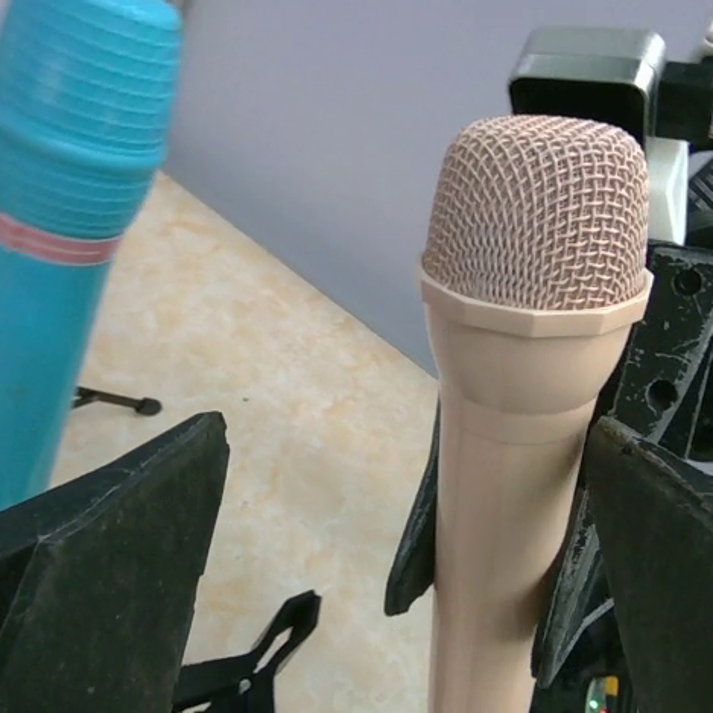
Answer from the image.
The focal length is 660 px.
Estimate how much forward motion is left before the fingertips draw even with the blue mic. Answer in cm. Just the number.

6.5

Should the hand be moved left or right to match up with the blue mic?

left

